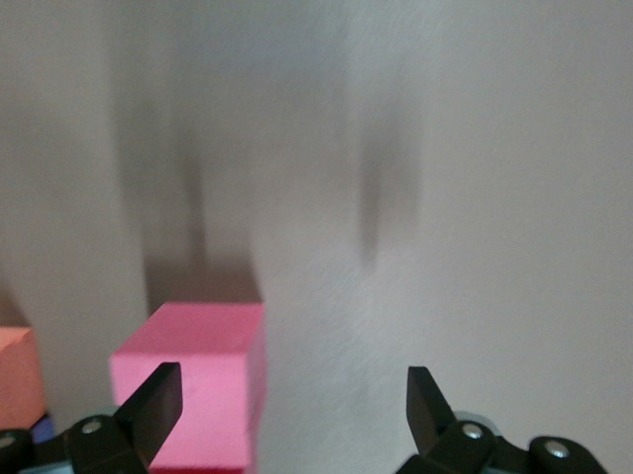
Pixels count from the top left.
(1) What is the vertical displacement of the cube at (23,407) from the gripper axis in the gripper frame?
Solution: Offset is 4.0 cm down.
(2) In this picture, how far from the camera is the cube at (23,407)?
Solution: The cube at (23,407) sits about 22.3 cm away.
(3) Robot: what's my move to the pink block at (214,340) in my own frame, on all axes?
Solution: 3.9 cm to the left, 1.5 cm up and 1.4 cm forward, relative to the hand.
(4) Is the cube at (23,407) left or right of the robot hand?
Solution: Left!
